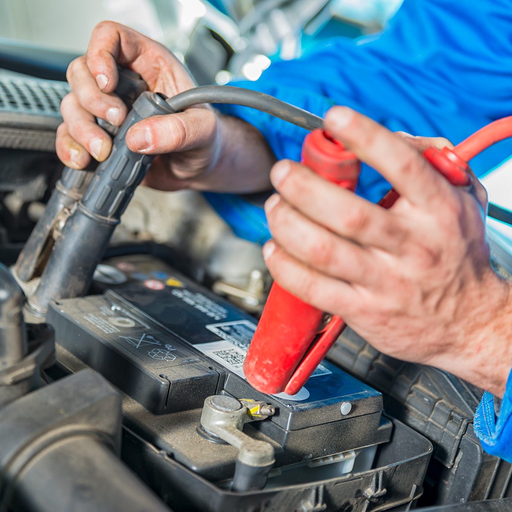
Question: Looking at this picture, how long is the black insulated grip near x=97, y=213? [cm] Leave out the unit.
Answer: 16.6

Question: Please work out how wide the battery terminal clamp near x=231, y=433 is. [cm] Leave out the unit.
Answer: 3.7

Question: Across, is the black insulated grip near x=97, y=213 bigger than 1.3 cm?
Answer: yes

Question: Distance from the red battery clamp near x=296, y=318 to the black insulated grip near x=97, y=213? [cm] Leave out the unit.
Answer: 19.1

